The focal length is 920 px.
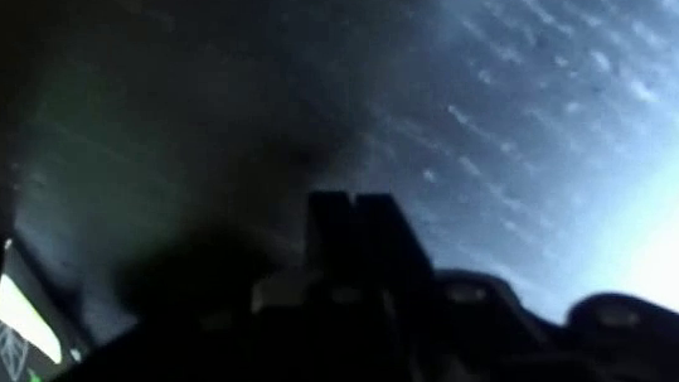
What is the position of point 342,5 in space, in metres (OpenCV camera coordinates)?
(0.000, -0.031, 0.153)

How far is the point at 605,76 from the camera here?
171 millimetres

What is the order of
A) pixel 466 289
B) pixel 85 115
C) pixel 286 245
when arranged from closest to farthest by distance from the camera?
pixel 466 289, pixel 85 115, pixel 286 245

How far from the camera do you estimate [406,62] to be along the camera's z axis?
162mm

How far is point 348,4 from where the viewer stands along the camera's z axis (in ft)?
0.502

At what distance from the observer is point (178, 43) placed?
6.01 inches

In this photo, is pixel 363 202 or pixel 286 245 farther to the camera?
pixel 286 245

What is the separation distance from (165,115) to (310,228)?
3.2 cm

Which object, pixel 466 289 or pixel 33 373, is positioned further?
pixel 33 373

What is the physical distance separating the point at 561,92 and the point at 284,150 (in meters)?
0.050

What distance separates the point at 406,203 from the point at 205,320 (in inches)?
2.90

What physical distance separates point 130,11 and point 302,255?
0.213 feet

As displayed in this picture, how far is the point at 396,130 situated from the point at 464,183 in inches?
0.77

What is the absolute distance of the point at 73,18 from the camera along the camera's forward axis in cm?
14.6

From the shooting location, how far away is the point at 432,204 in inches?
7.29

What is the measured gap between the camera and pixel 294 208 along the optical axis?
7.11 inches

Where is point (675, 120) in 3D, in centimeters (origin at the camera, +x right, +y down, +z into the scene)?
(6.0, -1.3, 18.0)

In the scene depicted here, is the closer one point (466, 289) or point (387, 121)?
point (466, 289)

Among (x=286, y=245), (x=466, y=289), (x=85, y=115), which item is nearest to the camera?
(x=466, y=289)

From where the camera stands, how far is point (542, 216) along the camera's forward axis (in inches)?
7.54

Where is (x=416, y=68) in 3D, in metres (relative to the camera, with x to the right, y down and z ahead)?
(0.013, -0.021, 0.163)

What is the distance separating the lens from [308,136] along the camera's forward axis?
0.170 m
